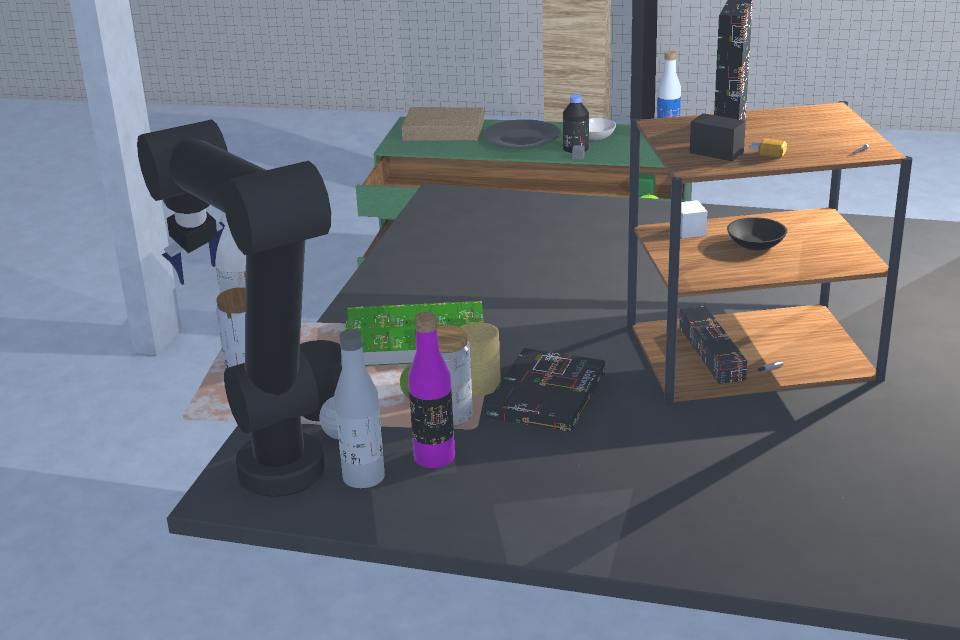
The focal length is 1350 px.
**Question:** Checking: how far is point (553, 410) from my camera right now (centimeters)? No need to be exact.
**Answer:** The depth is 202 centimetres.

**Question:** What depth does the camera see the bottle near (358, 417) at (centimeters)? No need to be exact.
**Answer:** The camera is 184 centimetres from the bottle near (358, 417).

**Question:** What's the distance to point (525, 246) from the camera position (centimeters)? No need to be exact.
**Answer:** Somewhere near 257 centimetres.

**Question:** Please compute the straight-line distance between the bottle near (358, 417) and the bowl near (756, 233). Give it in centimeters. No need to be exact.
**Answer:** roughly 72 centimetres

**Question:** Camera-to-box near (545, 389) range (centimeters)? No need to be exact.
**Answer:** Around 207 centimetres.

